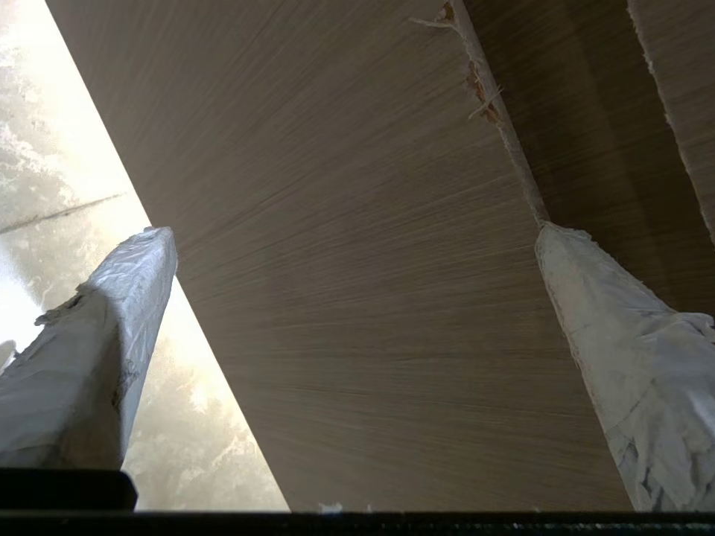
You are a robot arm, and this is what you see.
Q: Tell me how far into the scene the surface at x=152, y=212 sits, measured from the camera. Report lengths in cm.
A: approx. 30.1 cm
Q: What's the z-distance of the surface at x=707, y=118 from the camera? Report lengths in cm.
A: approx. 9.3 cm
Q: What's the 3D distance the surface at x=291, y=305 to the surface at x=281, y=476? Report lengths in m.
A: approx. 0.157 m
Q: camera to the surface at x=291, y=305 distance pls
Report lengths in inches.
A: approx. 9.1 in
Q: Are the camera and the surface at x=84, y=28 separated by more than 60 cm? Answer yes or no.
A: no
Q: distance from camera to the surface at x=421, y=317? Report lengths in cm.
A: approx. 17.1 cm
